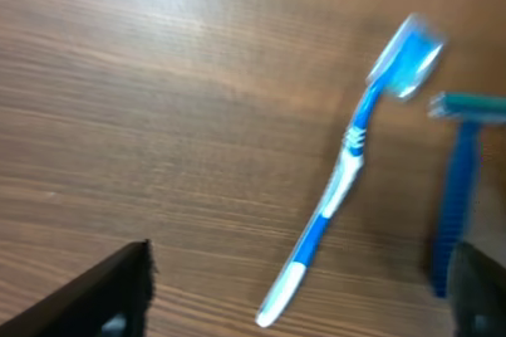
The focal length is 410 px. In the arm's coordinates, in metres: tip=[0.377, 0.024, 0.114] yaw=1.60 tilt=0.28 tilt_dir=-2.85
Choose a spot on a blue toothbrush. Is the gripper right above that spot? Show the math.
Blue toothbrush: pixel (407, 60)
Where the gripper would land: (320, 138)
Offset right in the picture ~ 0.042 m
Offset up in the picture ~ 0.042 m
Picture right, in the arm's axes = (cos(yaw), sin(yaw)) = (cos(1.60), sin(1.60)) = (-0.029, 1.000)
Picture up, in the arm's axes = (-sin(yaw), cos(yaw)) = (-1.000, -0.029)
Move = offset right * picture right + offset up * picture up = 0.042 * (-0.029, 1.000) + 0.042 * (-1.000, -0.029) = (-0.043, 0.041) m
Target = tip + move = (0.377, 0.024) + (-0.043, 0.041) = (0.334, 0.065) m
Distance to move = sqrt((-0.043)**2 + 0.041**2) = 0.059 m
Lined up (within 0.02 m)? 0.059 >= 0.02, so no
